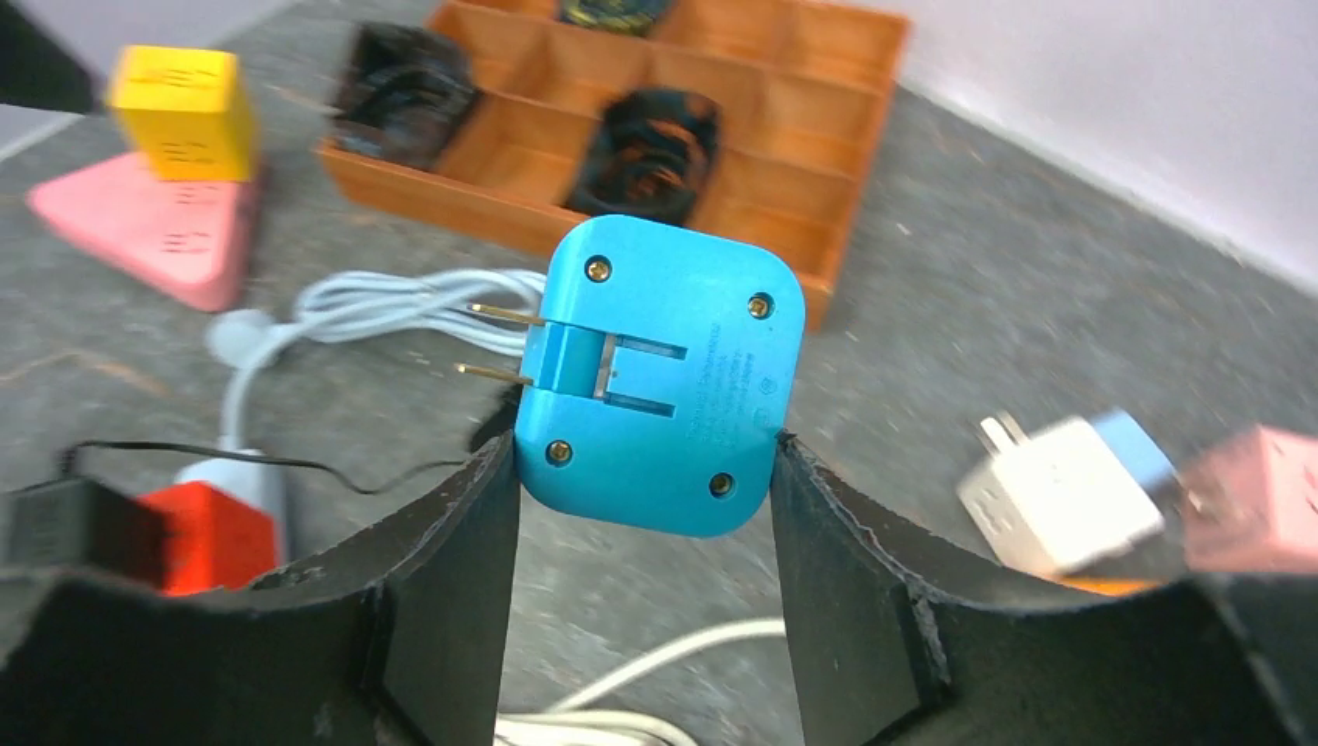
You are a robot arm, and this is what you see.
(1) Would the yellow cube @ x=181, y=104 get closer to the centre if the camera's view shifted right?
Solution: no
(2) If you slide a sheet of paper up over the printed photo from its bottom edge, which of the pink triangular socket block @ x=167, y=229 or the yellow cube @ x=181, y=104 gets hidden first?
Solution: the pink triangular socket block
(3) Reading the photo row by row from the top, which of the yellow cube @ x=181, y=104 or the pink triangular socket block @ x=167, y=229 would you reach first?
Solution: the yellow cube
